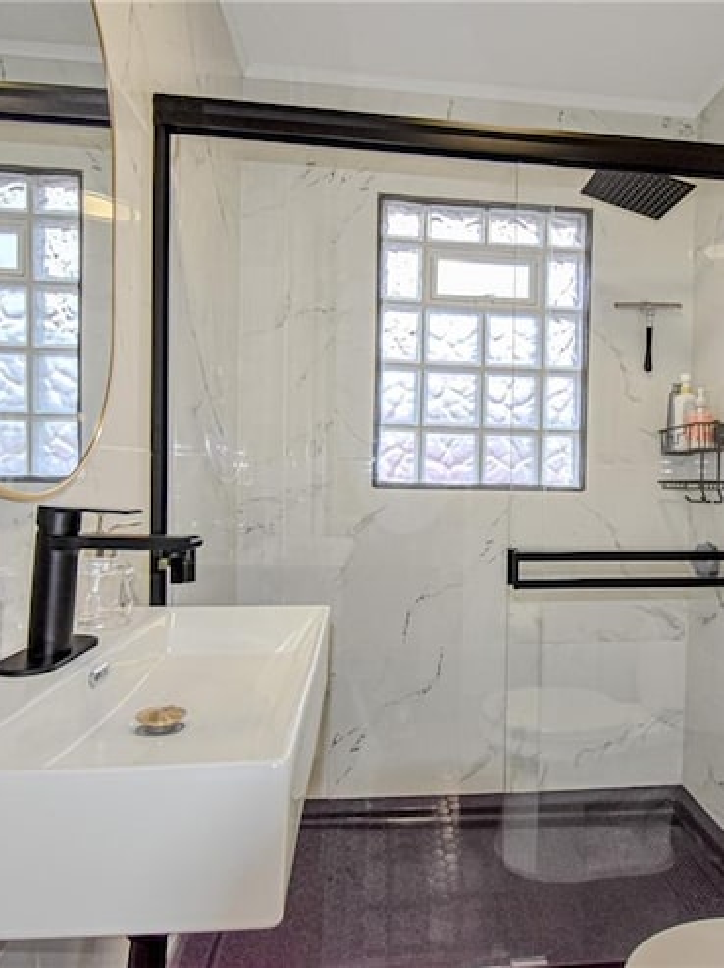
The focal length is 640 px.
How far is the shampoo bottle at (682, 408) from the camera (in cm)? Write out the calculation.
Edge pixels: (684, 373), (677, 451)
Real size ~ 26.0 cm
Apparent size = sqrt((684 - 677)**2 + (451 - 373)**2) = 78 px
Distance from the camera = focal length * real size / apparent size = 640 * 26.0 / 78 = 213.3 cm
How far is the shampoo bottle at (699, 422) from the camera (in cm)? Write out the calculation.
Edge pixels: (700, 387), (702, 450)
Real size ~ 20.3 cm
Apparent size = sqrt((702 - 700)**2 + (450 - 387)**2) = 63 px
Distance from the camera = focal length * real size / apparent size = 640 * 20.3 / 63 = 206.2 cm
